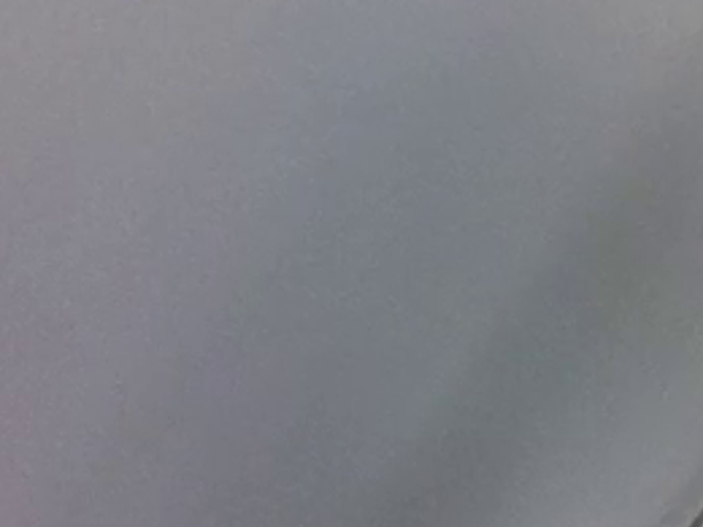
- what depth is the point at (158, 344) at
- 55 centimeters.
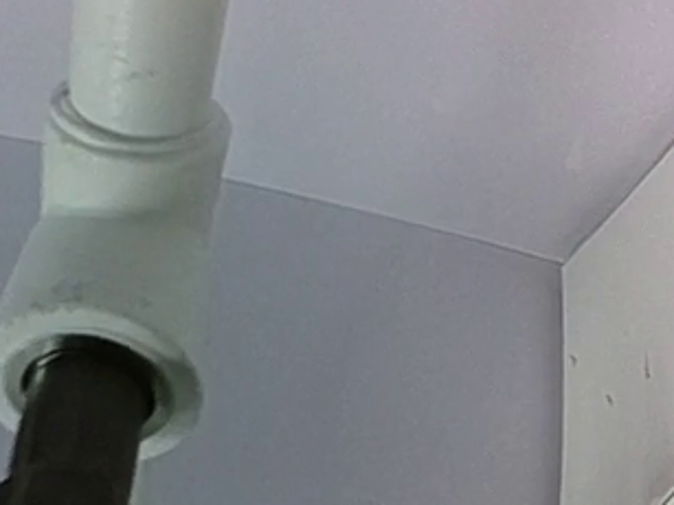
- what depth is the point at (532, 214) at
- 80 centimeters.
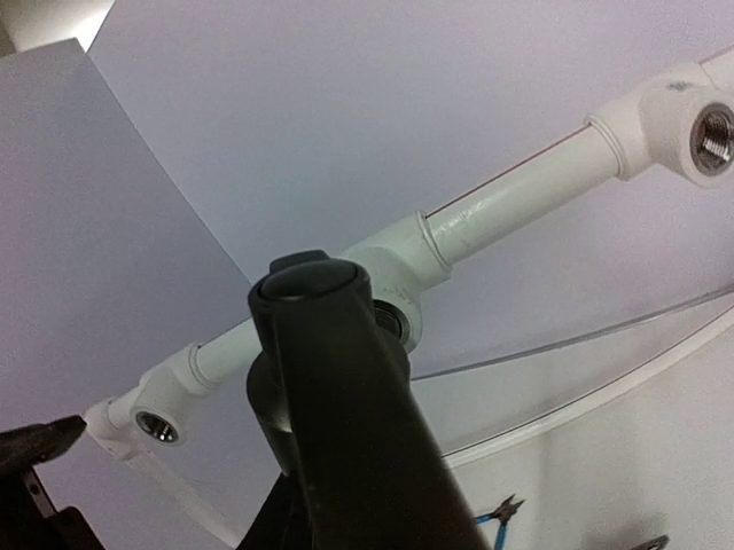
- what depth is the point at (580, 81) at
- 38 centimeters.
